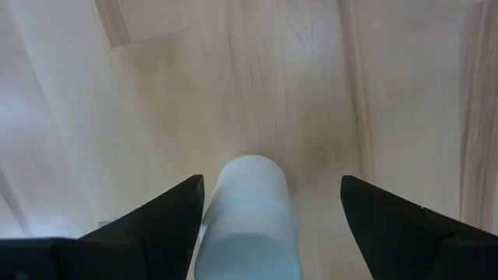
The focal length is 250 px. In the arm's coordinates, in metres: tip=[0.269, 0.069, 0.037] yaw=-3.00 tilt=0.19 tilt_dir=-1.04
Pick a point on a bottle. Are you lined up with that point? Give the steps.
Bottle: at (249, 214)
Going straight down, the gripper lands at: (274, 186)
Offset right in the image ≈ -0.009 m
Offset up in the image ≈ -0.001 m
Image right, in the arm's axes = (cos(yaw), sin(yaw)) = (cos(-3.00), sin(-3.00)) = (-0.990, -0.141)
Image up, in the arm's axes = (-sin(yaw), cos(yaw)) = (0.141, -0.990)
Move = offset right * image right + offset up * image up = -0.009 * (-0.990, -0.141) + (-0.001) * (0.141, -0.990) = (0.009, 0.002) m
New position = tip + move = (0.269, 0.069) + (0.009, 0.002) = (0.278, 0.071) m
Length of the move = sqrt(0.009^2 + 0.002^2) = 0.009 m
Lined up (within 0.02 m)? 0.009 < 0.02, so yes
